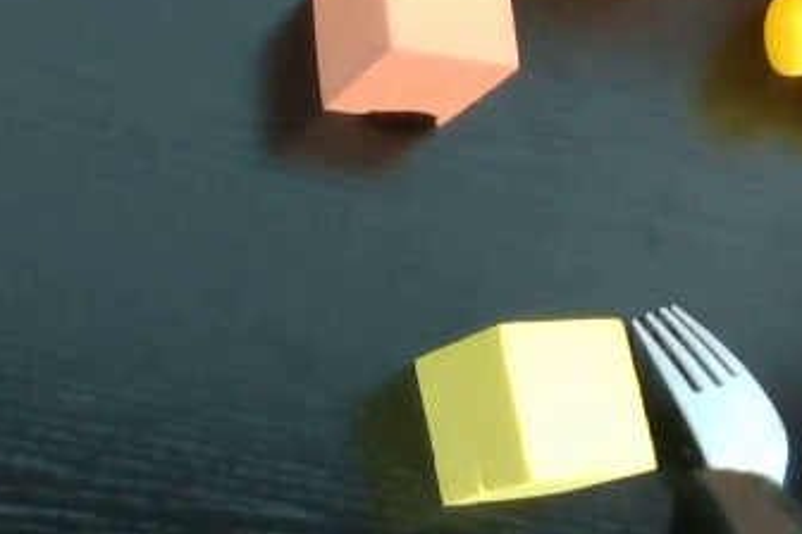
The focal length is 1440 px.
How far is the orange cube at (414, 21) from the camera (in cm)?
36.9
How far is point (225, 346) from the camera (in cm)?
33.7
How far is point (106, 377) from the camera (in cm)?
32.2
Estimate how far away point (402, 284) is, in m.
0.363
